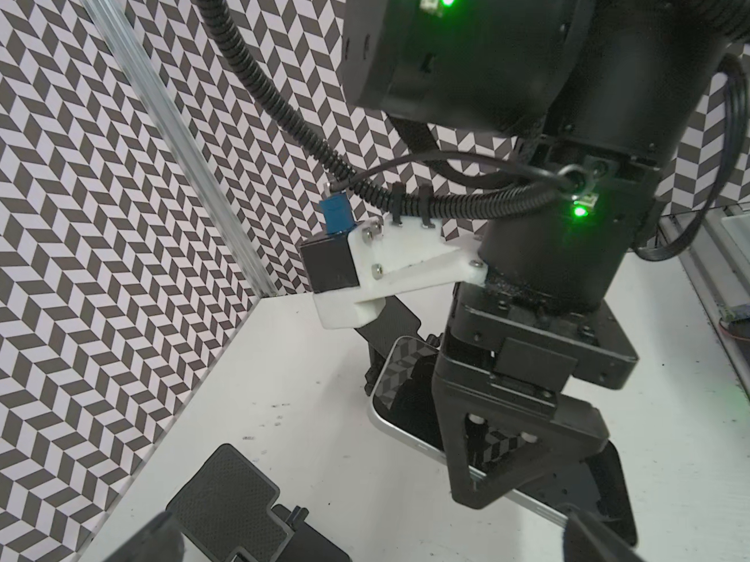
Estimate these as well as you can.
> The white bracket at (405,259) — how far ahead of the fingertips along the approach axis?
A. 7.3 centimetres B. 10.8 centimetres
B
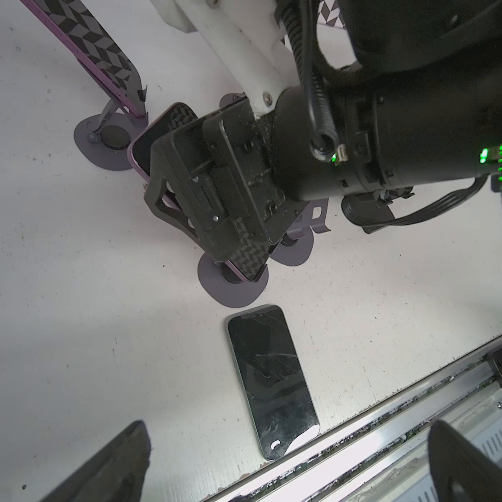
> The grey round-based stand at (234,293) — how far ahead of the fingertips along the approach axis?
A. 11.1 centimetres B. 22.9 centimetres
B
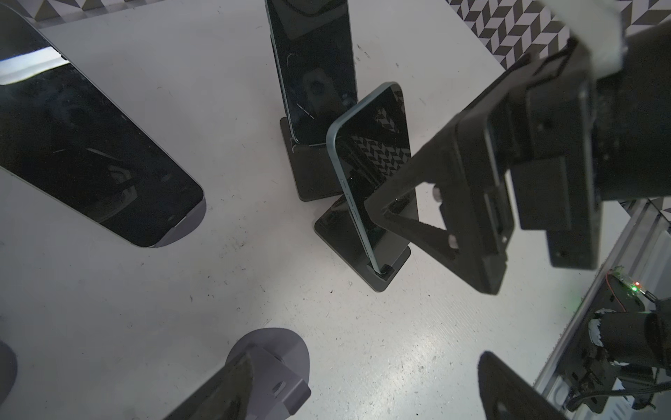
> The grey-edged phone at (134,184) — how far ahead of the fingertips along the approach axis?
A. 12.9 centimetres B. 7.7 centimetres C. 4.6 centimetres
A
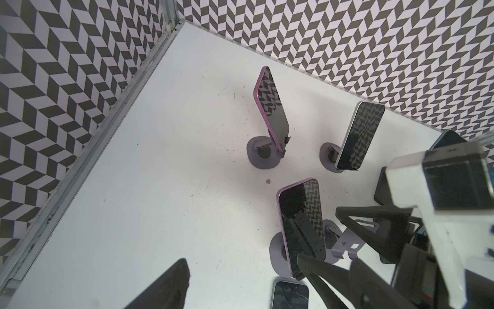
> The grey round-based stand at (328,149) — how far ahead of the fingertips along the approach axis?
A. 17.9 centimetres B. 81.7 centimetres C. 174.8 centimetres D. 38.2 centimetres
D
